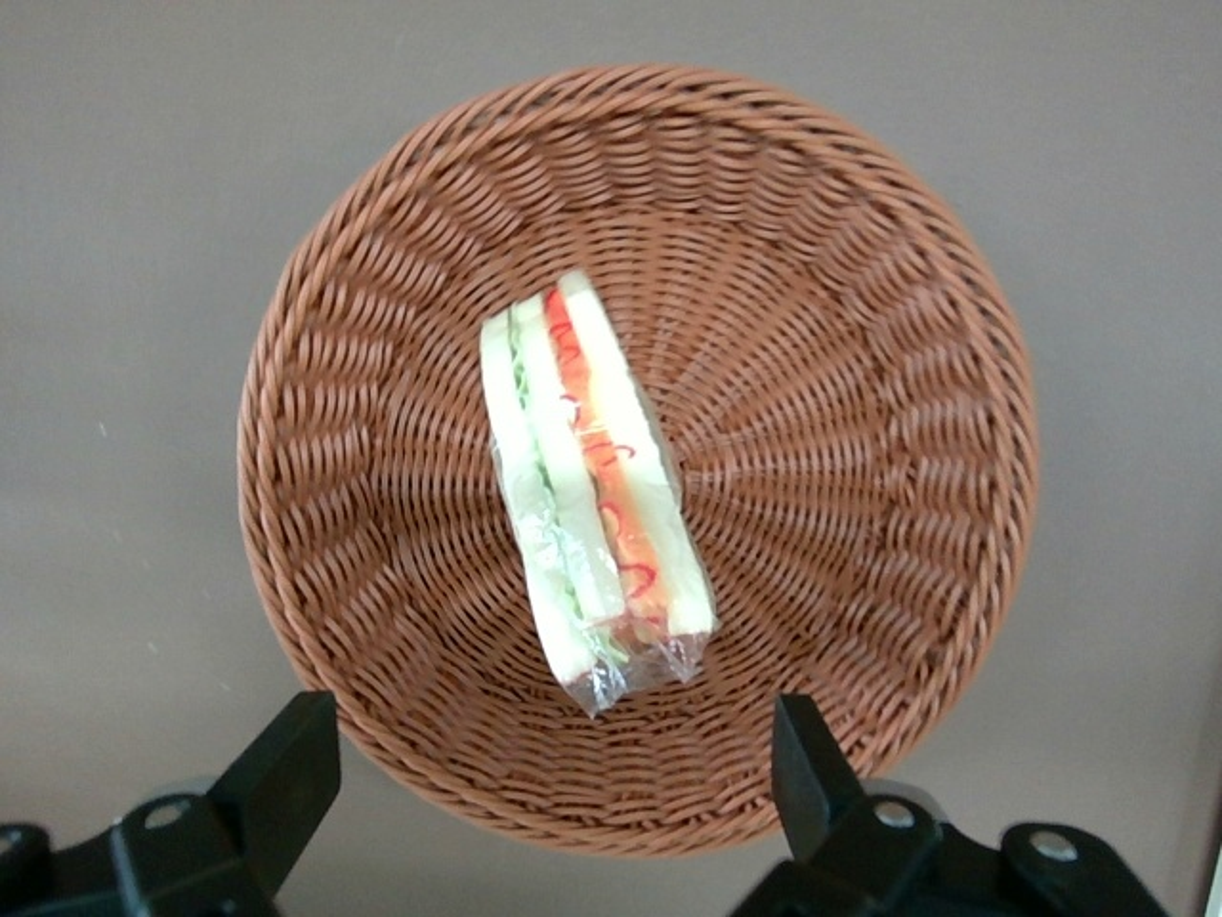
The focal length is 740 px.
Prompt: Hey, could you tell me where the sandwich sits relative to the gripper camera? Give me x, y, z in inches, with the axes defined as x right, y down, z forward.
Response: (-0.3, 0.5, 8.7)

